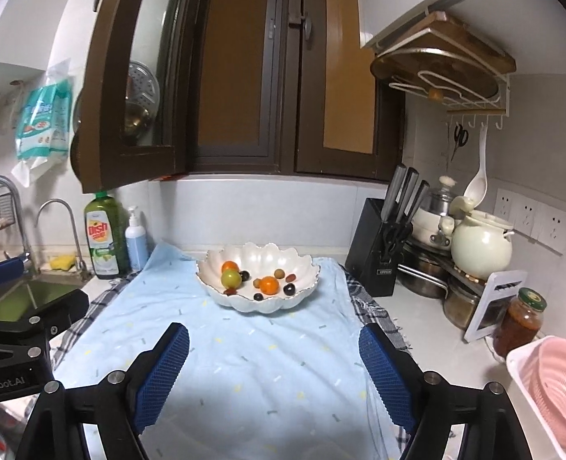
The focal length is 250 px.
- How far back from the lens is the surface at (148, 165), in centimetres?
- I'd say 48.5 centimetres.
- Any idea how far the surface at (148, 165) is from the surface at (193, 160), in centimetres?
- Roughly 28.5 centimetres.
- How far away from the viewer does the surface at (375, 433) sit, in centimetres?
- That's 23.1 centimetres.
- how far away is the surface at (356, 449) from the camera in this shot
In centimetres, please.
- Around 21.1 centimetres.
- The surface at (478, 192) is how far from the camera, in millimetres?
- 470 millimetres from the camera.
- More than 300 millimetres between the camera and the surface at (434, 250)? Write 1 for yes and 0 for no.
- 1
